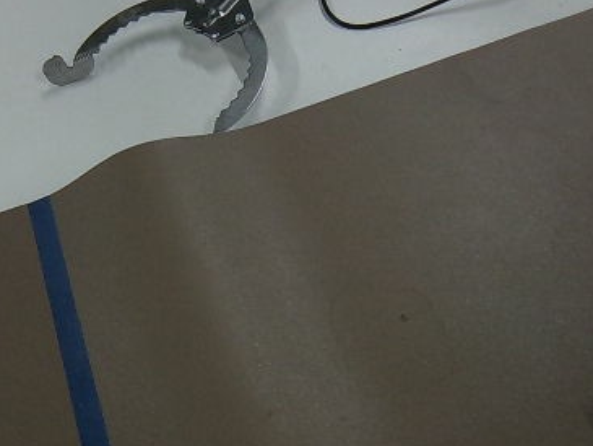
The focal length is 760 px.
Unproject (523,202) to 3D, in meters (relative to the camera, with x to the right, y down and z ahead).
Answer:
(0.091, -0.008, 0.307)

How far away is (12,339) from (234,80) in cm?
27.5

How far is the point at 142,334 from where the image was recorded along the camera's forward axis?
0.286 metres

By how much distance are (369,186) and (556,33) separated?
4.83 inches

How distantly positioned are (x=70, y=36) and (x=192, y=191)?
29.2 centimetres

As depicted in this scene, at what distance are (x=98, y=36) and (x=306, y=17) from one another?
14.6cm

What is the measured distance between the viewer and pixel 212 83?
1.696ft

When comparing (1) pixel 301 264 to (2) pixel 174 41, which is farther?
(2) pixel 174 41

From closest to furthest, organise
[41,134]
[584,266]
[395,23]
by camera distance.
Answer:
[584,266] < [41,134] < [395,23]

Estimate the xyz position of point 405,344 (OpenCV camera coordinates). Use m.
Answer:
(0.040, 0.044, 0.275)

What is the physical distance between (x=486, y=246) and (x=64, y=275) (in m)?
0.169

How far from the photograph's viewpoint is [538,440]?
0.820ft

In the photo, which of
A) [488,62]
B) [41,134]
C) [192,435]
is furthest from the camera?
[41,134]

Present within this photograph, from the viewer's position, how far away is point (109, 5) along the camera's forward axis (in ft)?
1.888

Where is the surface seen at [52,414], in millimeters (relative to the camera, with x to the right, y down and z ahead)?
(-89, 70, 270)

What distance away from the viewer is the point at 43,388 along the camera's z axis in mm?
277

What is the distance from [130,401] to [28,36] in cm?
38.1

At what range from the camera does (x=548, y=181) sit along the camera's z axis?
1.023ft

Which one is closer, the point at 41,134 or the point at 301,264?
the point at 301,264

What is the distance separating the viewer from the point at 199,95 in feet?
1.679

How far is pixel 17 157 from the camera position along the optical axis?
19.37 inches

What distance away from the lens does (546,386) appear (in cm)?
26.1
